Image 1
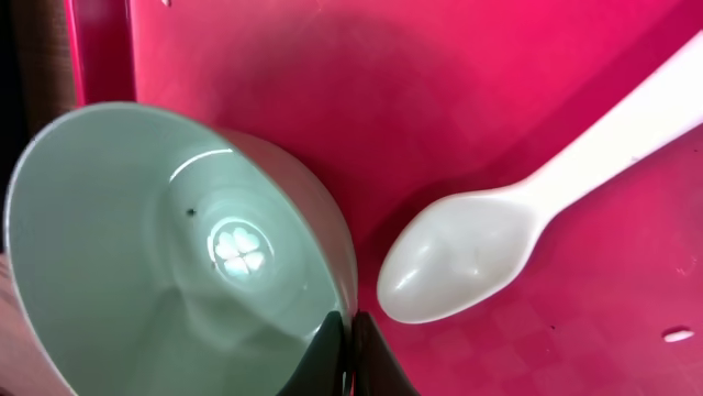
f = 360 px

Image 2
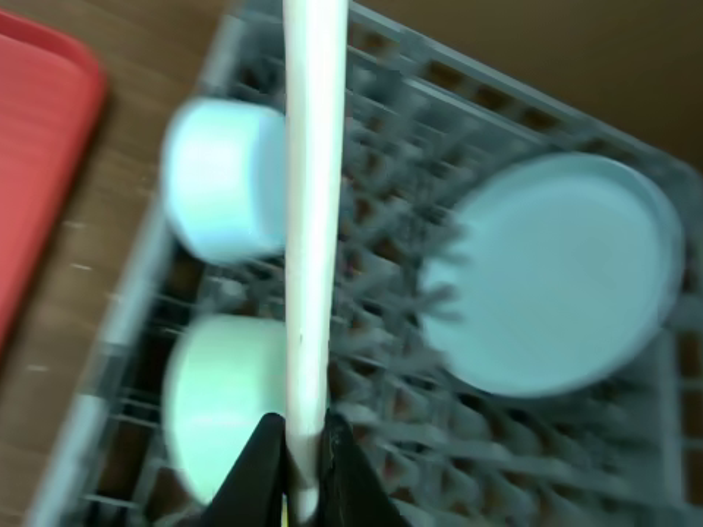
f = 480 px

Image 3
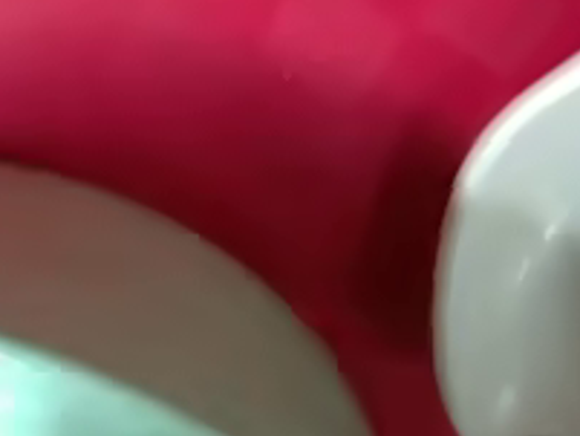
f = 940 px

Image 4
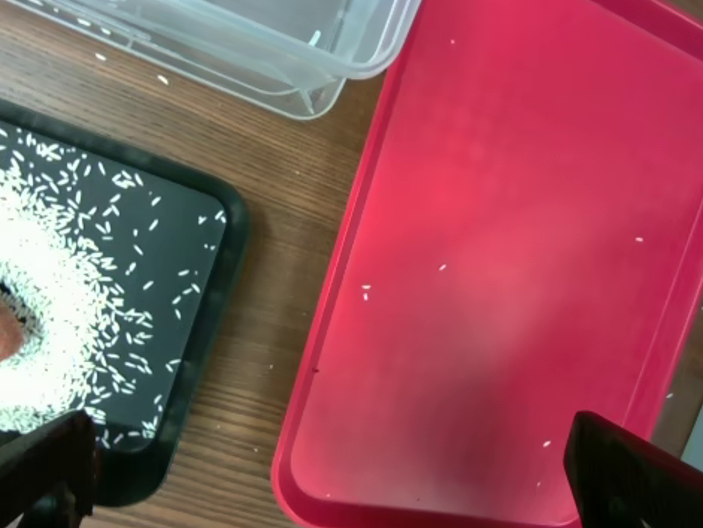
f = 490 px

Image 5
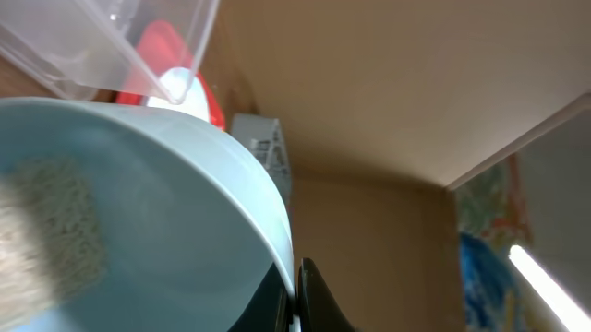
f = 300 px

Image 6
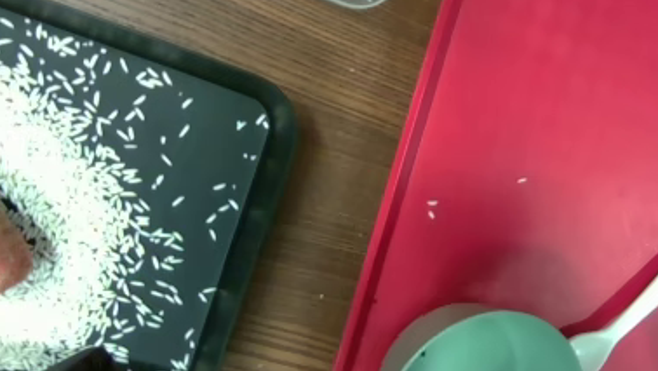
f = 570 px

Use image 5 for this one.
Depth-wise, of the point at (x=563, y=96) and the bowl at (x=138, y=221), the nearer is the bowl at (x=138, y=221).
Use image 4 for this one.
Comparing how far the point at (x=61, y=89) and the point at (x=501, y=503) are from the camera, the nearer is the point at (x=61, y=89).
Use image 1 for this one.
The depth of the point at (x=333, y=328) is 80mm.
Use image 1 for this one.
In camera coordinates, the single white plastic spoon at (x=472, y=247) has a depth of 105mm.
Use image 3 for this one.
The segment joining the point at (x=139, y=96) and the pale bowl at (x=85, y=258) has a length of 24mm.
